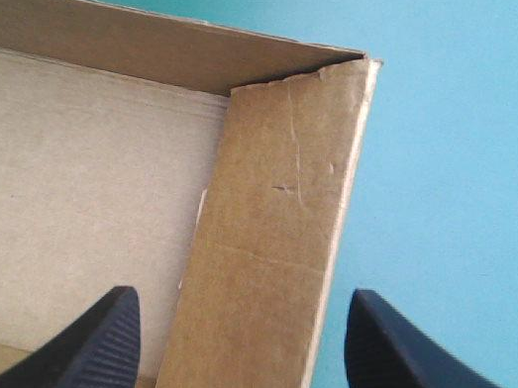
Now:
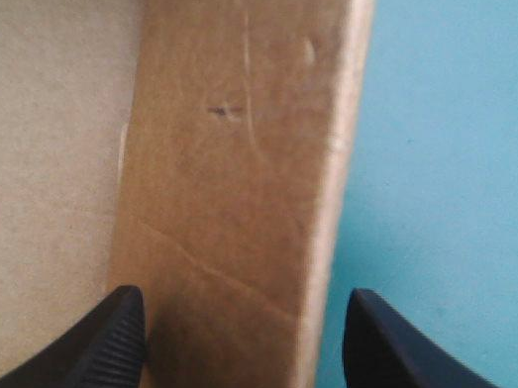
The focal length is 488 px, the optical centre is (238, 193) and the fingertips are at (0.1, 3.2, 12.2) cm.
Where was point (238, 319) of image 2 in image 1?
[292, 278]
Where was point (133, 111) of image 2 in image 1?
[212, 183]
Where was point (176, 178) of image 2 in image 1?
[249, 219]
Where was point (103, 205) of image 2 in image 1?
[187, 240]
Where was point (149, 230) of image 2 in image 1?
[225, 247]
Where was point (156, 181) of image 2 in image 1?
[232, 221]
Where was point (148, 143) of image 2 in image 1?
[225, 201]
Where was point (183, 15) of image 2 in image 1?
[256, 137]
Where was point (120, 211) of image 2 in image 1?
[199, 239]
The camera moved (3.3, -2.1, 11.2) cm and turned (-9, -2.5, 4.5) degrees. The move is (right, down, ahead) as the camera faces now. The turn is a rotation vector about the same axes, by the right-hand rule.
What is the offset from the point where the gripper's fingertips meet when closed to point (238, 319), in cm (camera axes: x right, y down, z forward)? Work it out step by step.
Match in image 1: (292, 278)
Lens distortion: small
With the camera's turn undone = (292, 278) rotated by (9, 2.5, -4.5) degrees = (316, 196)
Disparity in y = 196 - 319 = -123 px
Pixels from centre = 196 - 193 = 3 px
Depth = (focal length × move down - pixels from centre × move ahead) / disparity = (488 × (-2.1) - 3 × 11.2) / (-123) = (-1024.8 - 33.6) / (-123) = -1058.4 / (-123) = 8.6 cm
Right of the camera = (x - centre x) × depth / focal length = (238 - 238) × 8.6 / 488 = 0.0 cm
Down from the camera = (y - centre y) × depth / focal length = (319 - 193) × 8.6 / 488 = 2.2 cm
Offset = (right, down, depth) - fingertips = (0.0, 2.2, 8.6) - (0.1, 3.2, 12.2) = (-0.1, -1.0, -3.6) cm
Between the fingers? no
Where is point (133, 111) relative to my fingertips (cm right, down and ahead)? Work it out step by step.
Match in image 1: (212, 183)
Lens distortion: small
With the camera's turn undone = (212, 183) rotated by (9, 2.5, -4.5) degrees = (229, 107)
Disparity in x = 229 - 133 = 96 px
Pixels from centre = 229 - 238 = -9 px
Depth = (focal length × move right - pixels from centre × move ahead) / disparity = (488 × 3.3 - (-9) × 11.2) / 96 = (1610.4 - (-100.8)) / 96 = 1711.2 / 96 = 17.8 cm
Right of the camera = (x - centre x) × depth / focal length = (133 - 238) × 17.8 / 488 = -3.8 cm
Down from the camera = (y - centre y) × depth / focal length = (111 - 193) × 17.8 / 488 = -3.0 cm
Offset = (right, down, depth) - fingertips = (-3.8, -3.0, 17.8) - (0.1, 3.2, 12.2) = (-3.9, -6.2, 5.6) cm
Between the fingers? no
